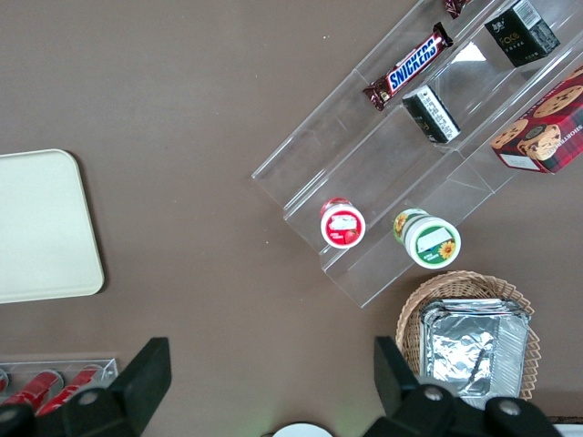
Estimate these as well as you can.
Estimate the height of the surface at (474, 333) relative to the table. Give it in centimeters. 5.8
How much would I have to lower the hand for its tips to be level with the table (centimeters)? 45.6
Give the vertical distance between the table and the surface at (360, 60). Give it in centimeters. 0.0
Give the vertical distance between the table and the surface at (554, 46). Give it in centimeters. 14.6
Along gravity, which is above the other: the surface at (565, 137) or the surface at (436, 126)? surface at (565, 137)
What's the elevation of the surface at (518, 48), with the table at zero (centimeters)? 12.0
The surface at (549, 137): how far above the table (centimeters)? 23.4
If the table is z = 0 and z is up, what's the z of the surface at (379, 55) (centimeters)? 0.0
